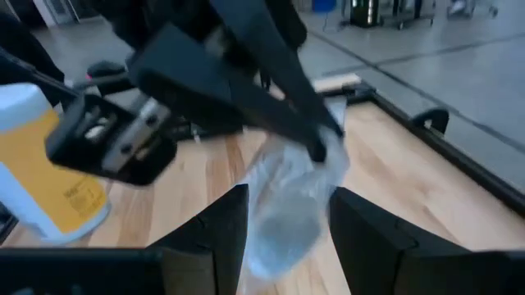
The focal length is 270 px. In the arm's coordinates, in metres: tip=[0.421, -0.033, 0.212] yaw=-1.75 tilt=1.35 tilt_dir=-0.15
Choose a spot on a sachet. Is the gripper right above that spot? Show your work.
Sachet: pixel (289, 201)
Where the gripper would land: (288, 193)
Error right in the image ~ 0.001 m
Error up in the image ~ -0.003 m
Image right, in the arm's axes = (cos(yaw), sin(yaw)) = (cos(-1.75), sin(-1.75)) = (-0.178, -0.984)
Image up, in the arm's axes = (-sin(yaw), cos(yaw)) = (0.984, -0.178)
Move = error right * image right + error up * image up = 0.001 * (-0.178, -0.984) + (-0.003) * (0.984, -0.178) = (-0.003, 0.000) m
New position = tip + move = (0.421, -0.033) + (-0.003, 0.000) = (0.418, -0.033) m
Length of the move = sqrt((-0.003)**2 + 0.000**2) = 0.003 m
Lined up (within 0.02 m)? 0.003 < 0.02, so yes
